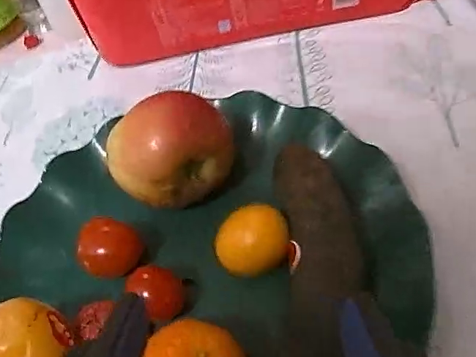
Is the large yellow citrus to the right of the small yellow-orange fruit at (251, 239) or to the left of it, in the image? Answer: Left
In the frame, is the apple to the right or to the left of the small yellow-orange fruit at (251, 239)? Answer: Left
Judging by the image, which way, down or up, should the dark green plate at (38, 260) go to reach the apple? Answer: Up
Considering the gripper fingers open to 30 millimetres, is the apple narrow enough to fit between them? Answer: No
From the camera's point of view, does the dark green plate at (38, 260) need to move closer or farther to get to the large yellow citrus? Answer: Closer
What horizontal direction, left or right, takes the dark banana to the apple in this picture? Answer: Left
